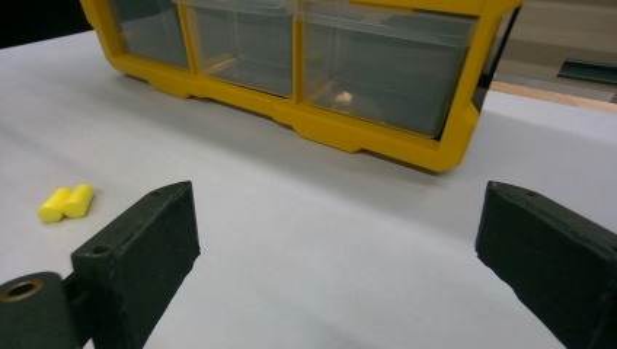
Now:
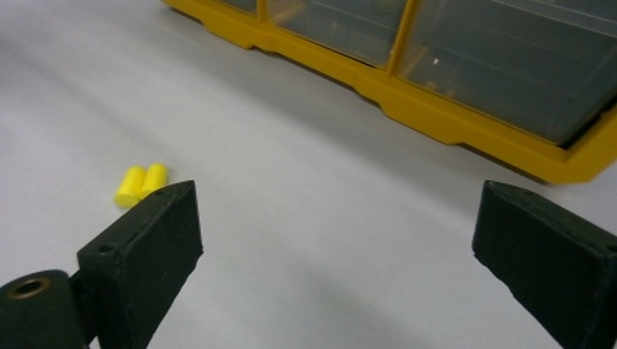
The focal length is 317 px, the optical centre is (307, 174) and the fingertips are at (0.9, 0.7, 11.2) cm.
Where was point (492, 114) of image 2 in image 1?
[382, 121]
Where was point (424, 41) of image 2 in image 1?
[329, 75]
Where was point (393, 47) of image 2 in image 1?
[296, 78]
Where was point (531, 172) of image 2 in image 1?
[418, 164]
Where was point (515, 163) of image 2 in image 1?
[405, 158]
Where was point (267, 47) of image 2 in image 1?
[200, 94]
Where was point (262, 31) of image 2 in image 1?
[195, 81]
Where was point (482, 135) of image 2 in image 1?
[374, 139]
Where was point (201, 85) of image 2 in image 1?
[139, 127]
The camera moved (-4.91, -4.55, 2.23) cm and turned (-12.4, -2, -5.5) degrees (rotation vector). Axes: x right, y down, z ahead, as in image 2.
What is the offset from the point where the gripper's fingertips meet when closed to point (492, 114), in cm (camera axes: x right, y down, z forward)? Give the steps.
In image 1: (382, 121)
Lens distortion: small
Corrected for the turn = (382, 121) rotated by (12.4, 2, 5.5) degrees = (407, 55)
Disparity in x = 407 - 492 = -85 px
Pixels from centre = 407 - 307 = 100 px
Depth = (focal length · move right - pixels from centre · move ahead) / disparity = (317 · (-4.91) - 100 · 2.23) / (-85) = (-1556.47 - 223) / (-85) = -1779.47 / (-85) = 20.9 cm
Right of the camera = (x - centre x) · depth / focal length = (492 - 307) · 20.9 / 317 = 12.2 cm
Down from the camera = (y - centre y) · depth / focal length = (114 - 174) · 20.9 / 317 = -4.0 cm
Offset = (right, down, depth) - fingertips = (12.2, -4.0, 20.9) - (0.9, 0.7, 11.2) = (11.3, -4.7, 9.7) cm
Between the fingers? no
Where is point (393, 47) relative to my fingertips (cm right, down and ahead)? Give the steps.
In image 1: (296, 78)
Lens distortion: small
Corrected for the turn = (296, 78) rotated by (12.4, 2, 5.5) degrees = (320, -4)
Disparity in x = 320 - 393 = -73 px
Pixels from centre = 320 - 307 = 13 px
Depth = (focal length · move right - pixels from centre · move ahead) / disparity = (317 · (-4.91) - 13 · 2.23) / (-73) = (-1556.47 - 28.99) / (-73) = -1585.46 / (-73) = 21.7 cm
Right of the camera = (x - centre x) · depth / focal length = (393 - 307) · 21.7 / 317 = 5.9 cm
Down from the camera = (y - centre y) · depth / focal length = (47 - 174) · 21.7 / 317 = -8.7 cm
Offset = (right, down, depth) - fingertips = (5.9, -8.7, 21.7) - (0.9, 0.7, 11.2) = (5.0, -9.4, 10.5) cm
Between the fingers? no
